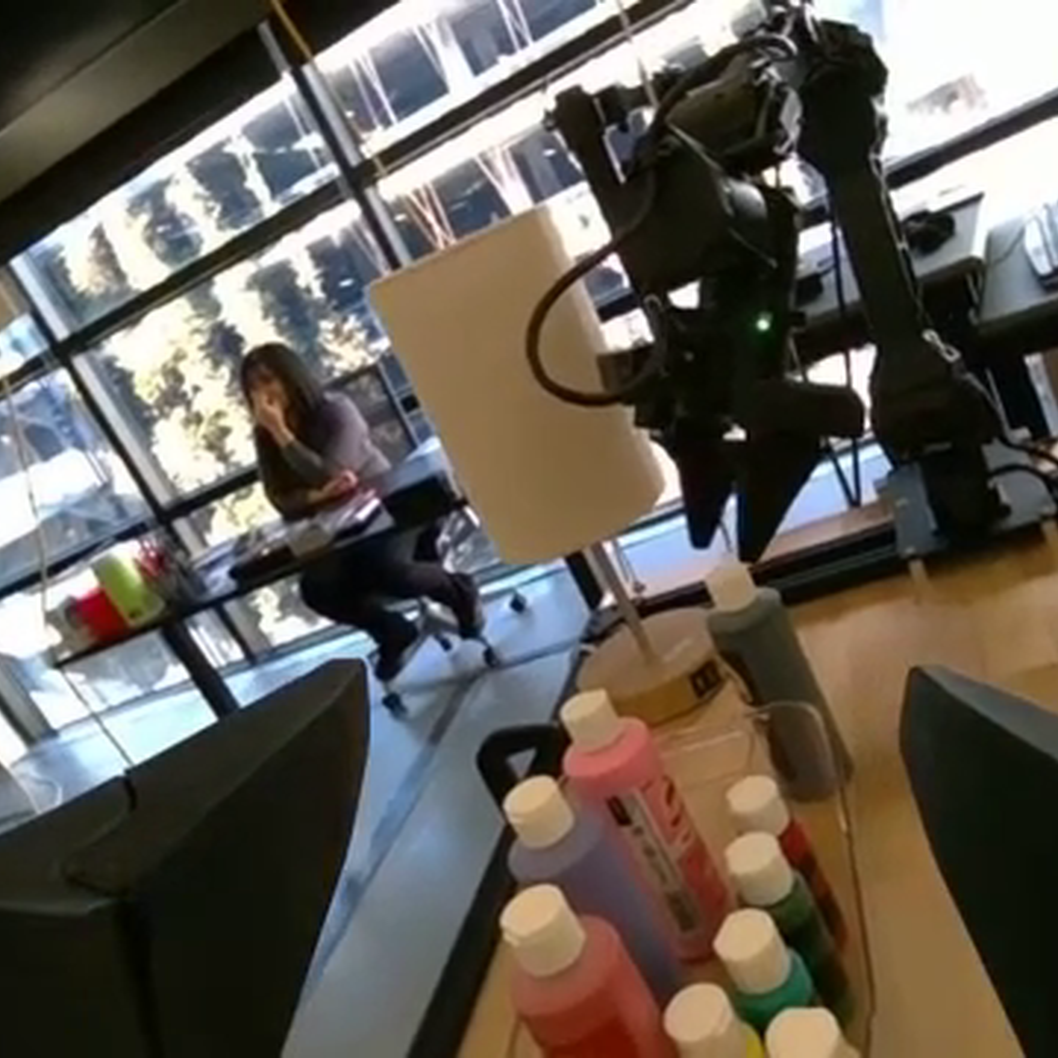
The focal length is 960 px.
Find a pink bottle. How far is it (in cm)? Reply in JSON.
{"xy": [615, 768], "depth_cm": 49.5}
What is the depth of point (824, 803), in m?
0.608
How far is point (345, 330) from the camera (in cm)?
366.5
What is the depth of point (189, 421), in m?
3.934
